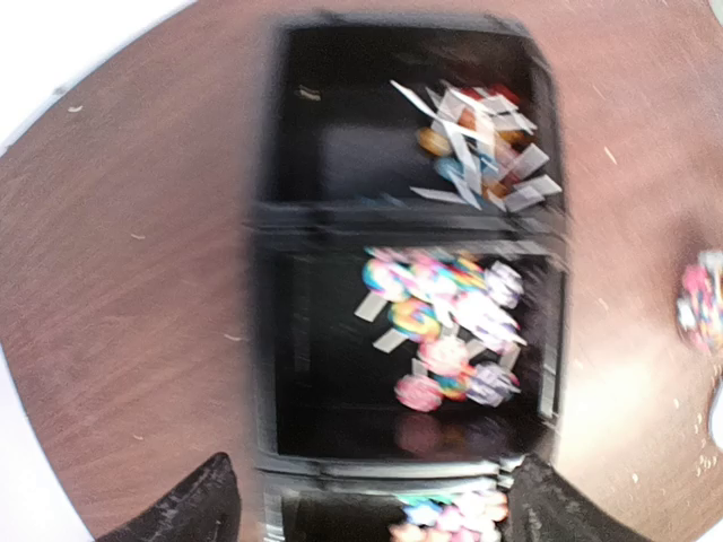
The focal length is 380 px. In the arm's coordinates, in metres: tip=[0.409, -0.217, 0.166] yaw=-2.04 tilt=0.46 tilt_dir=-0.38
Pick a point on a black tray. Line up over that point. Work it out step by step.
Black tray: at (345, 158)
Where the gripper would land: (384, 371)
Error right in the picture ≈ -0.027 m
Error up in the picture ≈ 0.142 m
Picture right, in the arm's axes = (cos(yaw), sin(yaw)) = (cos(-2.04), sin(-2.04)) = (-0.452, -0.892)
Picture up, in the arm's axes = (-sin(yaw), cos(yaw)) = (0.892, -0.452)
Move = error right × picture right + error up × picture up = -0.027 × (-0.452, -0.892) + 0.142 × (0.892, -0.452) = (0.139, -0.040) m
Target = tip + move = (0.409, -0.217) + (0.139, -0.040) = (0.548, -0.257) m
Distance to move = √(0.139² + (-0.040)²) = 0.145 m
Lined up already (within 0.02 m)? 0.145 ≥ 0.02, so no
